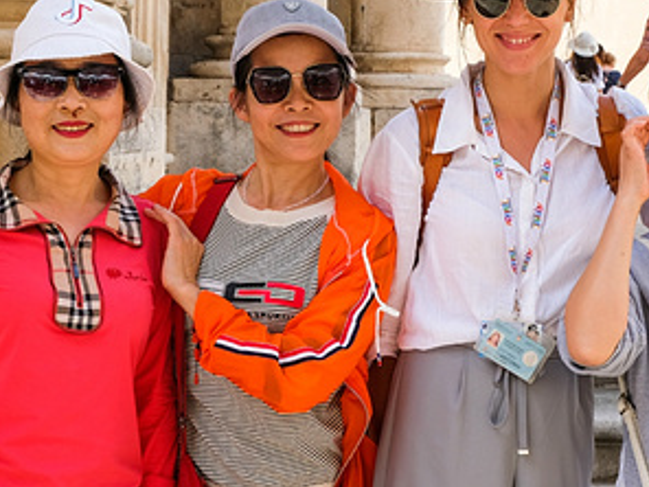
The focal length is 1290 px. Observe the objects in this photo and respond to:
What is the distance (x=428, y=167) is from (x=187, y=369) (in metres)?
0.63

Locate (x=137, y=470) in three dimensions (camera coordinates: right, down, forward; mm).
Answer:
(-360, 436, 2468)

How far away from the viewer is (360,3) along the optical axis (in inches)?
338

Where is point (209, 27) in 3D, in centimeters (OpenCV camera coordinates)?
(-68, -127, 760)

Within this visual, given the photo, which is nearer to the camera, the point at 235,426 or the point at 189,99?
the point at 235,426

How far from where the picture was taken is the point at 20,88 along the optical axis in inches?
97.0

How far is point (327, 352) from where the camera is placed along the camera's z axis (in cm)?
227

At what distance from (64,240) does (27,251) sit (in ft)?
0.24

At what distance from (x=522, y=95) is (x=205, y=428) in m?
0.93

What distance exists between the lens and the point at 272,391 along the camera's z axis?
2.27m

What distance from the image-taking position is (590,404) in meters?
2.63

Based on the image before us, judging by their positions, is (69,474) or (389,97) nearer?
(69,474)

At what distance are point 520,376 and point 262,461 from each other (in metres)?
0.52

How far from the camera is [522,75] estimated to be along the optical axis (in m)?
2.62

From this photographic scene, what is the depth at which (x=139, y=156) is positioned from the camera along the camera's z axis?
17.7ft

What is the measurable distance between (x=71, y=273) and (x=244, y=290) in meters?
0.32

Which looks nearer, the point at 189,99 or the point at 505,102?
the point at 505,102

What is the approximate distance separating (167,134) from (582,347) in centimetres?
514

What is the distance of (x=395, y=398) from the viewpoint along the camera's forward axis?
261cm

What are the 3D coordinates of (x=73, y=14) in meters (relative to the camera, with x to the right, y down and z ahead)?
(-0.48, -0.44, 2.47)

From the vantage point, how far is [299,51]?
249 centimetres
